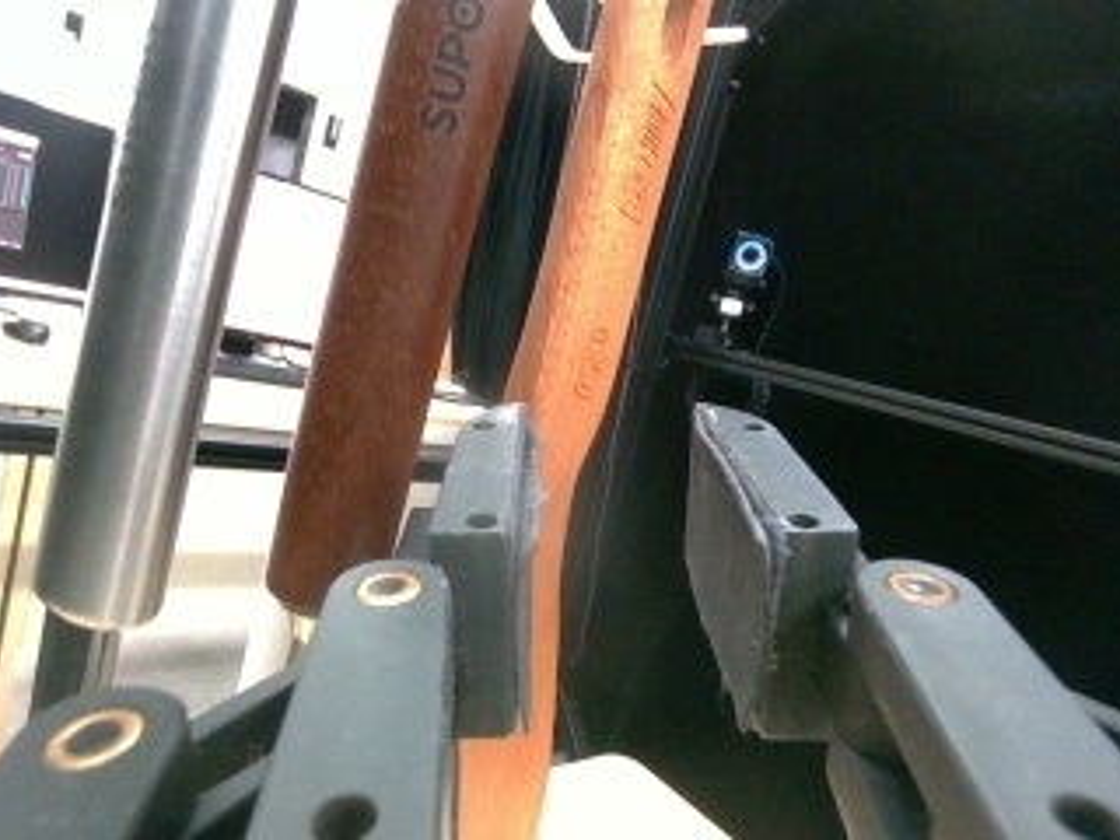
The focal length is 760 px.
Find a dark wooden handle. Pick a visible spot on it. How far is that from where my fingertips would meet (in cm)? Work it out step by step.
Where the fingertips would meet: at (605, 470), depth ≈ 11.4 cm
Dark wooden handle: at (453, 47), depth ≈ 9.4 cm
Forward = object depth − fingertip depth = 9.4 − 11.4 = -2.0 cm
Right of the fingertips ≈ -2.0 cm
Down from the fingertips ≈ -5.4 cm
Straight-line distance = √(forward² + right² + down²) = √((-2.0)² + (-2.0)² + (-5.4)²) = 6.1 cm
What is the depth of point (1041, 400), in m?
1.03
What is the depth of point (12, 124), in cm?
132.8
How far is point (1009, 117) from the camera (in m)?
1.09
